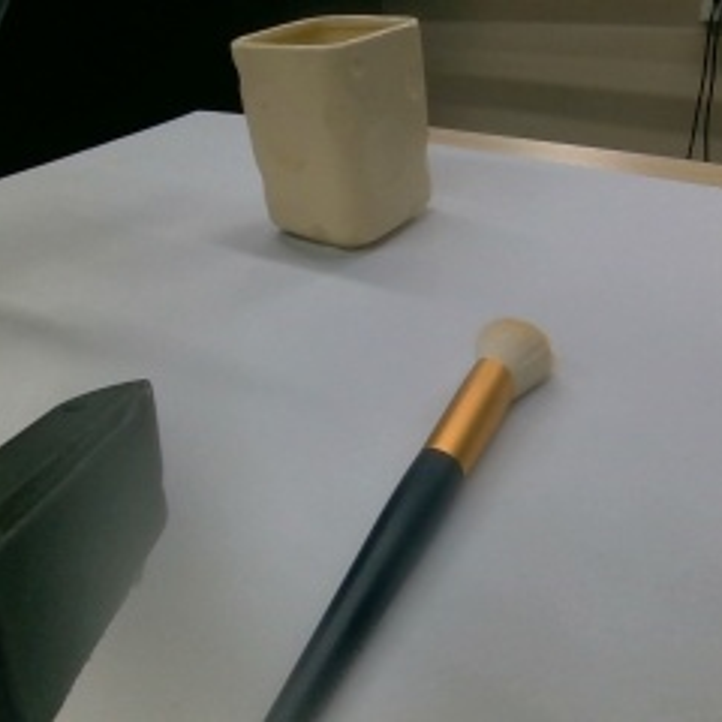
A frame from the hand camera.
**What sign is the copper ferrule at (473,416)'s horizontal offset from centre if leftward counts as positive, positive or negative?
[1] negative [2] positive**
1

**After img = np.flipud(img), which side of the copper ferrule is the cup on, right or left?
[1] left [2] right**
1

**With y measured upward from the image's bottom edge, which of the cup or the copper ferrule comes first when sorting by y descending?
[1] the copper ferrule [2] the cup**
2

